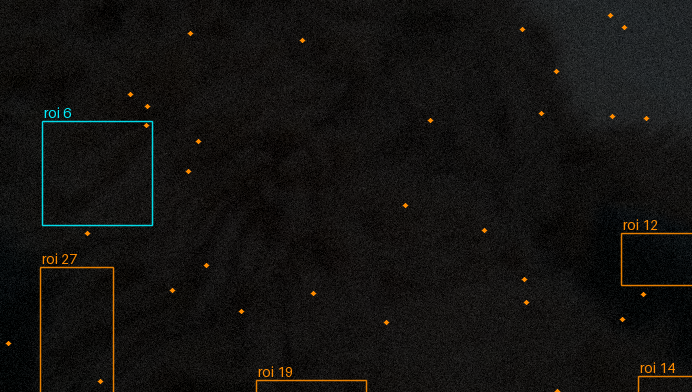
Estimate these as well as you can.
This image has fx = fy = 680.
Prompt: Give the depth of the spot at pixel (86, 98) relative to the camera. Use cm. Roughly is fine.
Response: 8 cm.

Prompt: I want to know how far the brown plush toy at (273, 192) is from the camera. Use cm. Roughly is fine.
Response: 8 cm.

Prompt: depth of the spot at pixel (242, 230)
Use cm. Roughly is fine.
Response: 8 cm.

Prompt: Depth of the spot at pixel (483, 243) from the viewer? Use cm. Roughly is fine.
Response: 8 cm.

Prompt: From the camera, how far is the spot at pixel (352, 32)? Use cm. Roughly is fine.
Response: 9 cm.

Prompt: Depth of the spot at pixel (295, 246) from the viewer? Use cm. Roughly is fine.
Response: 8 cm.

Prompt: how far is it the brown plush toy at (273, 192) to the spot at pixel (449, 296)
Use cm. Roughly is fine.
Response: 2 cm.

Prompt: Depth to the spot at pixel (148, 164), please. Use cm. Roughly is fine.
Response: 8 cm.

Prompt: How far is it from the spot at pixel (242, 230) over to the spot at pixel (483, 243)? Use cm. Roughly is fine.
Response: 3 cm.

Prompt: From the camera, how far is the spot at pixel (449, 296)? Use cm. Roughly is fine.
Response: 8 cm.

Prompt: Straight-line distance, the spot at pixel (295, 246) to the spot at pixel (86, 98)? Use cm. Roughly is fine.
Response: 3 cm.

